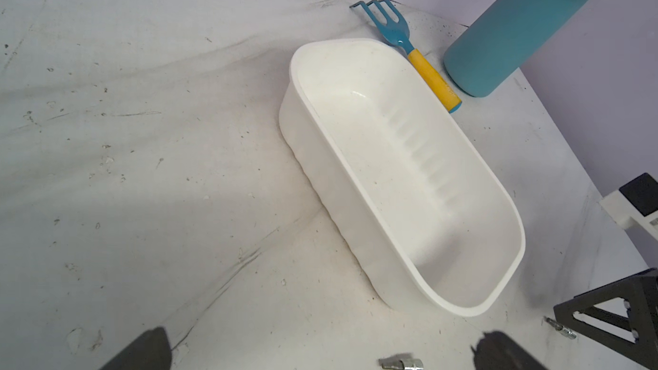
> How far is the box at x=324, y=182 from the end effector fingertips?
Around 0.176 metres to the box at x=324, y=182.
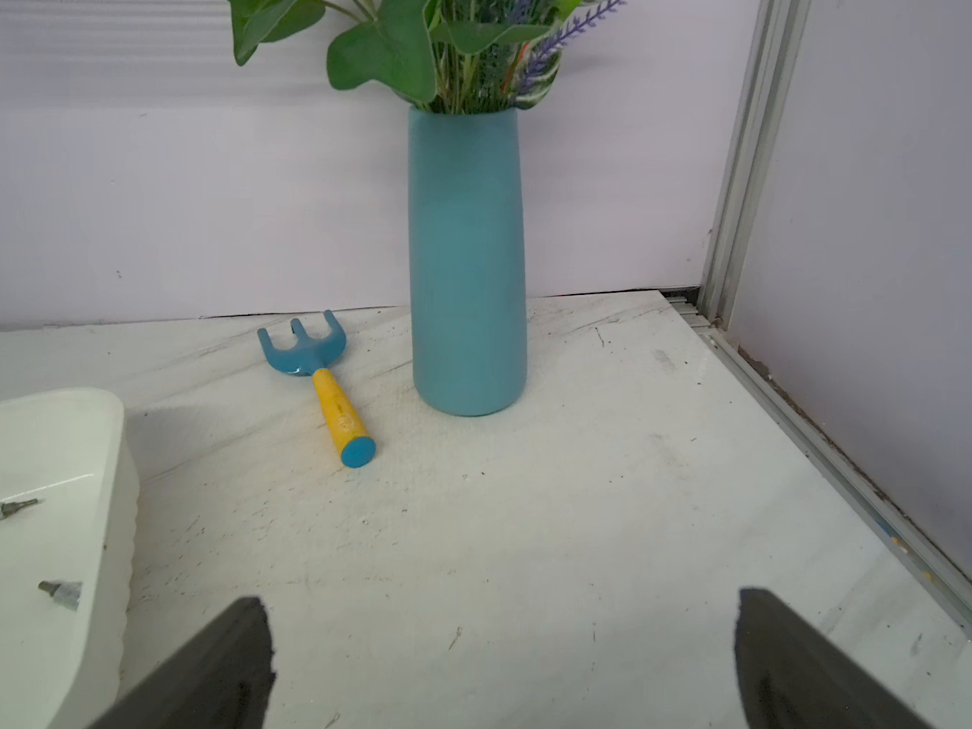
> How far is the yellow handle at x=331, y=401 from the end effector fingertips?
Around 0.310 metres to the yellow handle at x=331, y=401.
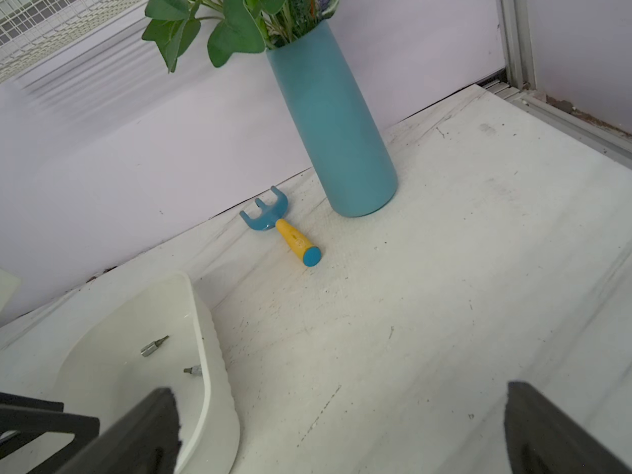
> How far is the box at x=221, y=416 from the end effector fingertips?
Around 0.222 metres to the box at x=221, y=416.
